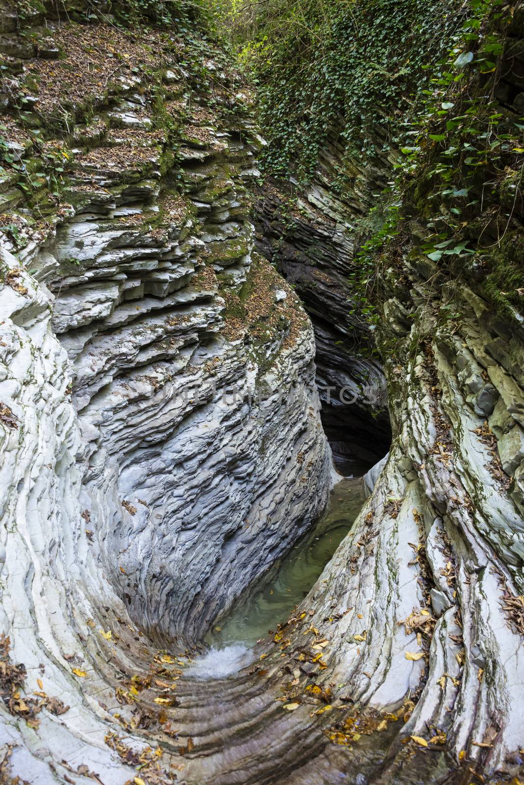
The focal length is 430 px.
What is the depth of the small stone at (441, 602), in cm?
398.3
